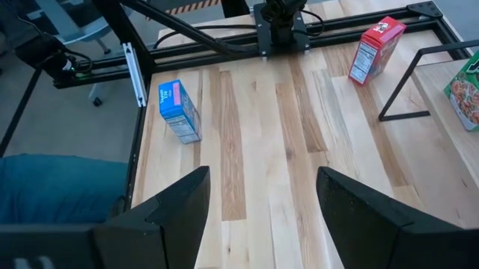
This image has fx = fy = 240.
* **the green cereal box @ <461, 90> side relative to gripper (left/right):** Right.
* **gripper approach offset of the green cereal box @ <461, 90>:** 9 in.
